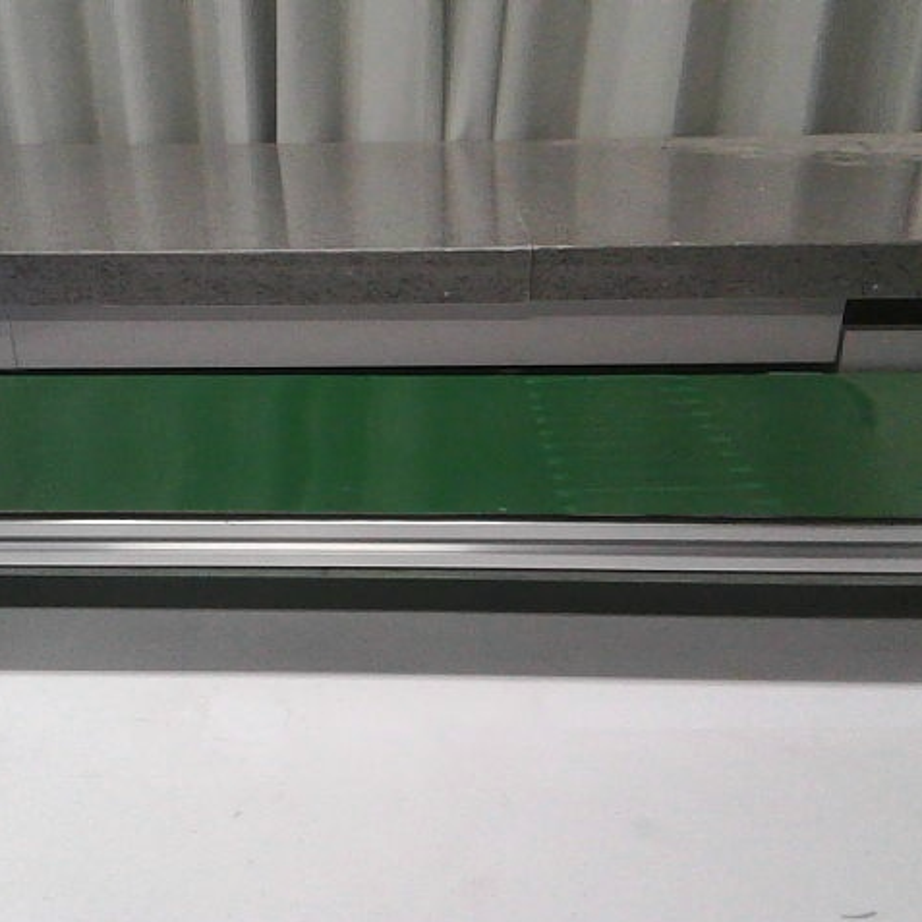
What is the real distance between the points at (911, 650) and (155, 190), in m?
1.109
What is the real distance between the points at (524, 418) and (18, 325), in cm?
43.0
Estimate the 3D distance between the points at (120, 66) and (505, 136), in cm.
50.6
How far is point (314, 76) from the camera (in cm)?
121.4
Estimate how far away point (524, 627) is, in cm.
40.3
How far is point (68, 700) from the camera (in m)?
0.367
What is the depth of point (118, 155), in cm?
128.3
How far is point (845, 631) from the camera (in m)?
0.395
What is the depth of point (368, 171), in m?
1.244
